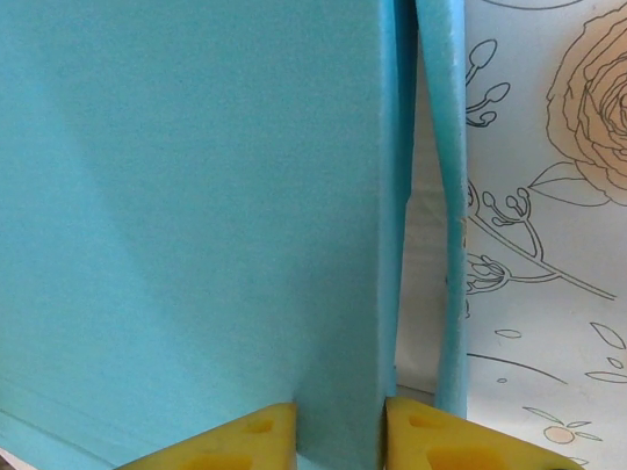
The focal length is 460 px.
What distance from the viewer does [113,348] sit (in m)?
0.122

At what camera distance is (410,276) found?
0.114 metres

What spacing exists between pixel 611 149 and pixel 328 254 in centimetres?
6.2

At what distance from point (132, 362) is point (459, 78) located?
10.4 centimetres

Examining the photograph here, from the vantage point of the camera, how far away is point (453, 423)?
0.248ft

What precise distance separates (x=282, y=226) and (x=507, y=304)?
7.2cm

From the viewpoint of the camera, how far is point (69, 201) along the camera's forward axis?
112 mm

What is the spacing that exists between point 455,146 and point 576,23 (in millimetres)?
30

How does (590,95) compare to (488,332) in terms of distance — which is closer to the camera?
(590,95)

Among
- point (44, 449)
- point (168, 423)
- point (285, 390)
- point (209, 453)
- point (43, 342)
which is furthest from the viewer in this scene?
point (44, 449)

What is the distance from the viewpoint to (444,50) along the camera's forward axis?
8.0cm

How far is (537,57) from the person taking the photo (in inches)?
3.42

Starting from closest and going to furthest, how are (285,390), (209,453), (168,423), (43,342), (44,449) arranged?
(209,453) → (285,390) → (168,423) → (43,342) → (44,449)

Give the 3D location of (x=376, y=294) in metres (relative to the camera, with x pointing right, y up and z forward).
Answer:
(0.011, -0.010, 0.076)

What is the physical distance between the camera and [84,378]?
13.5cm

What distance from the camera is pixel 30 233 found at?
0.408ft

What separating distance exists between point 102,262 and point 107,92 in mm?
41

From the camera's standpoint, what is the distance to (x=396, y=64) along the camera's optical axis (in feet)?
0.231

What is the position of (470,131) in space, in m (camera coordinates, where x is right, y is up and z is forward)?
(0.035, 0.023, 0.101)

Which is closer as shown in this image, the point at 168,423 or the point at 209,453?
the point at 209,453

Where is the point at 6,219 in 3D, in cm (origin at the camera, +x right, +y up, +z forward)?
(-8.5, 0.4, 12.8)

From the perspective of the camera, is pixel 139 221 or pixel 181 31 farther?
pixel 139 221
